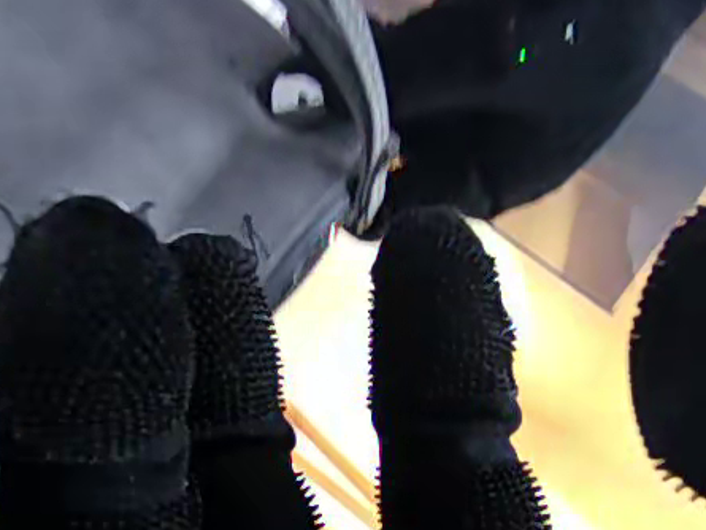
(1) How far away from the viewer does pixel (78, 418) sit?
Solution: 7.1 centimetres from the camera.
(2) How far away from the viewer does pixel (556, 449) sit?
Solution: 69.4 centimetres from the camera.
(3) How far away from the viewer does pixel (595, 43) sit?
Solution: 24.5 centimetres from the camera.
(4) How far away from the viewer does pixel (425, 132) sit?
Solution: 26.4 centimetres from the camera.
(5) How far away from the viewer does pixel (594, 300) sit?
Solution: 80.0 centimetres from the camera.
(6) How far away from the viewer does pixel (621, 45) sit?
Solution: 24.8 centimetres from the camera.
